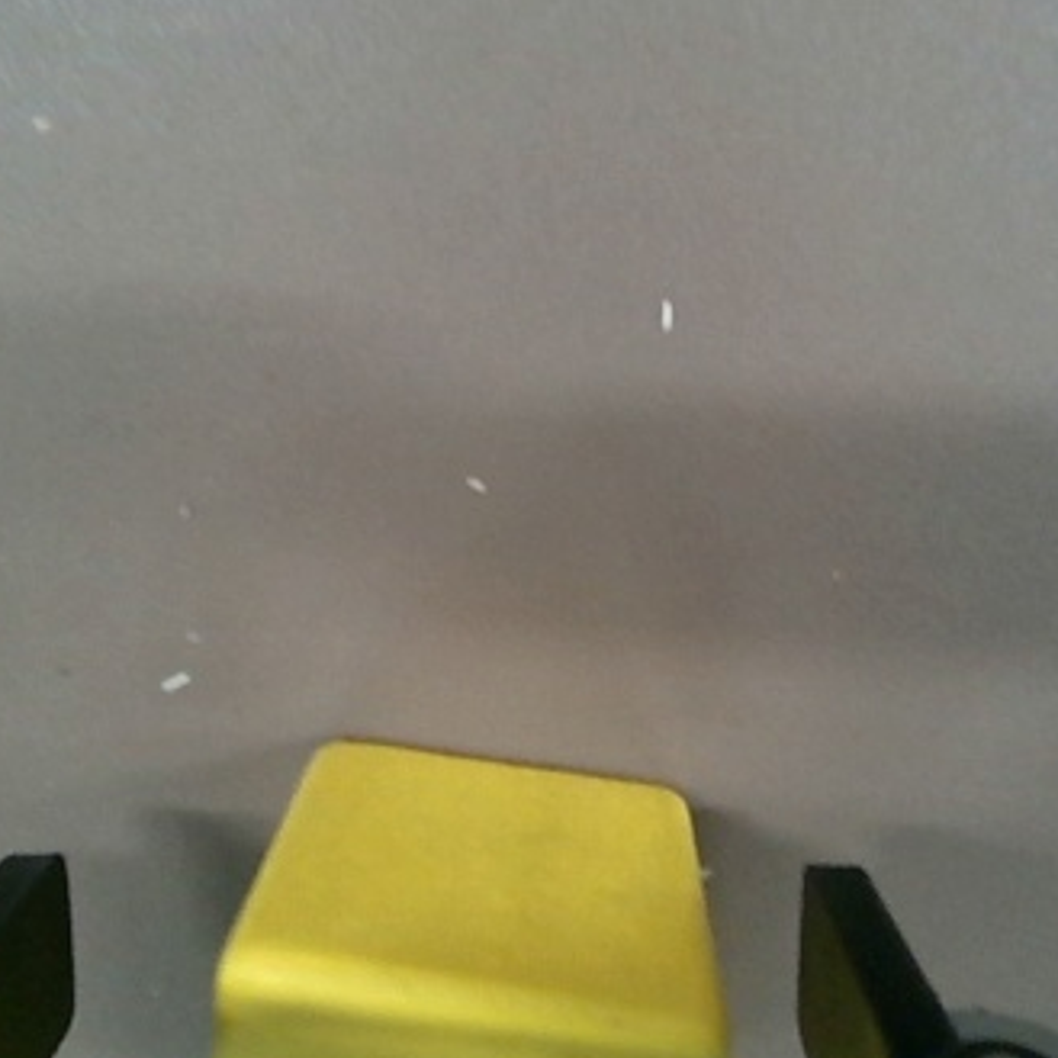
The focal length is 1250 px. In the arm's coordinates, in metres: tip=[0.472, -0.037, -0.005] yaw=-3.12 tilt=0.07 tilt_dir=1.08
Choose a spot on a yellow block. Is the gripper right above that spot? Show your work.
Yellow block: at (467, 992)
Where the gripper would land: (446, 895)
Offset right in the image ~ 0.006 m
Offset up in the image ~ 0.015 m (measured parallel to the ground, though from here the point appears below the landing spot)
Image right, in the arm's axes = (cos(yaw), sin(yaw)) = (cos(-3.12), sin(-3.12)) = (-1.000, -0.022)
Image up, in the arm's axes = (-sin(yaw), cos(yaw)) = (0.022, -1.000)
Move = offset right * image right + offset up * image up = 0.006 * (-1.000, -0.022) + 0.015 * (0.022, -1.000) = (-0.006, -0.015) m
New position = tip + move = (0.472, -0.037) + (-0.006, -0.015) = (0.466, -0.052) m
Length of the move = sqrt((-0.006)**2 + (-0.015)**2) = 0.016 m
Lined up (within 0.02 m)? 0.016 < 0.02, so yes
